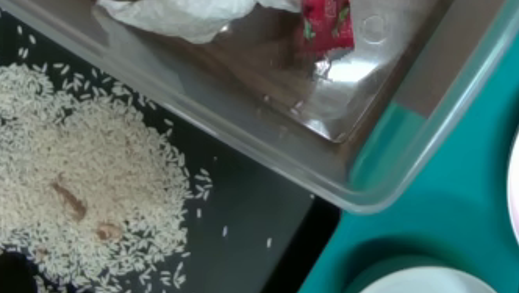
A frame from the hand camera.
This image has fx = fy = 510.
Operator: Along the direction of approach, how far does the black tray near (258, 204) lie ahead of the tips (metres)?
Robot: 0.21
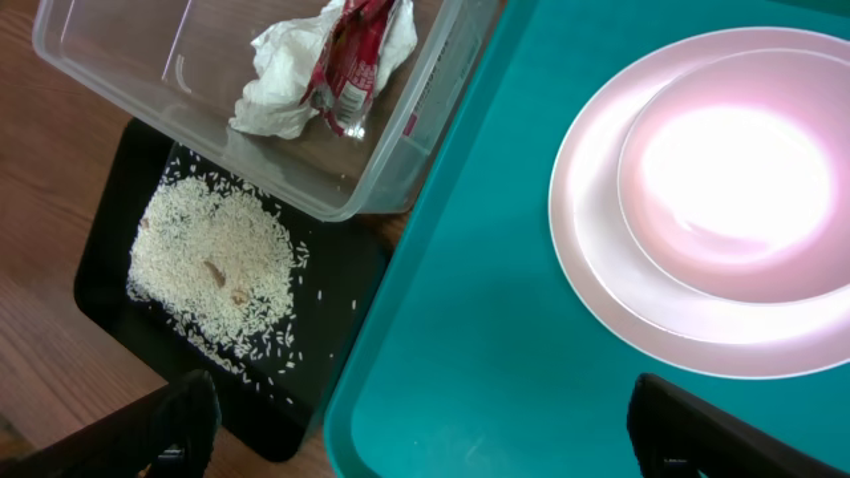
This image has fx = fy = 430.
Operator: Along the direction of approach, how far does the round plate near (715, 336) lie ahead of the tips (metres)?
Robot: 0.12
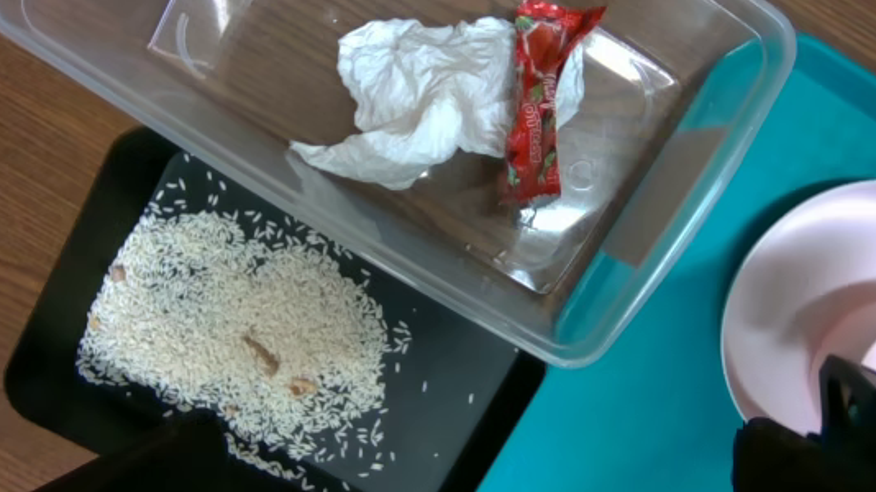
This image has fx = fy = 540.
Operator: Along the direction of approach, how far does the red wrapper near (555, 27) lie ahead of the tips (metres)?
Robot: 0.25
